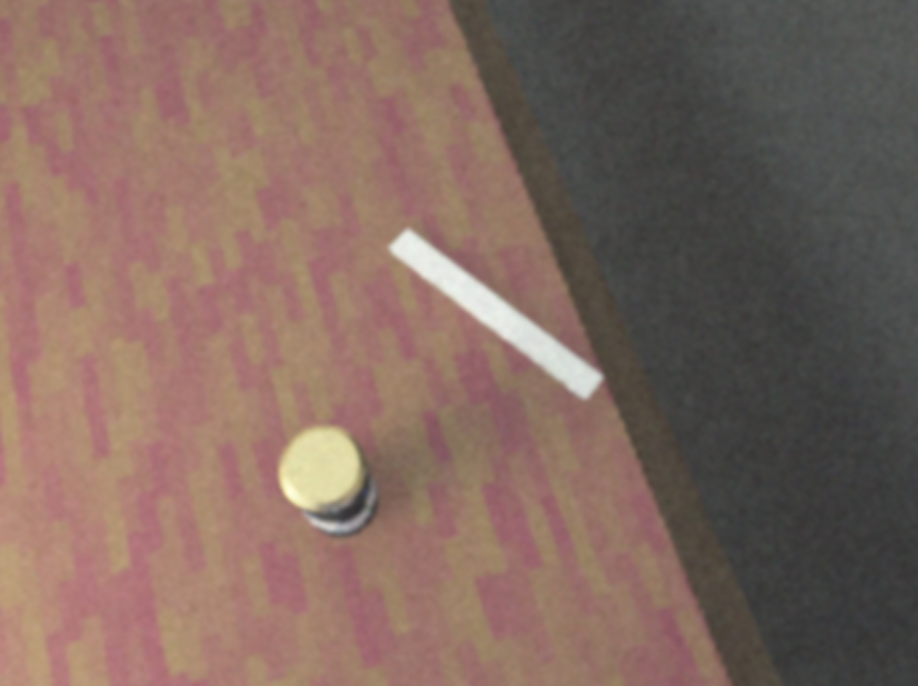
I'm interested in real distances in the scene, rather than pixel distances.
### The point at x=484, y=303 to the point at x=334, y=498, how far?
24.3 cm

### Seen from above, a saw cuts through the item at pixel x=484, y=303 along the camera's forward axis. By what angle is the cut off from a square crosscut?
39°

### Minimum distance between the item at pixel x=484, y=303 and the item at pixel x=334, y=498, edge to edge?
15.6 cm

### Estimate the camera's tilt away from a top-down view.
20°

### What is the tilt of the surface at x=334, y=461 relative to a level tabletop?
0°

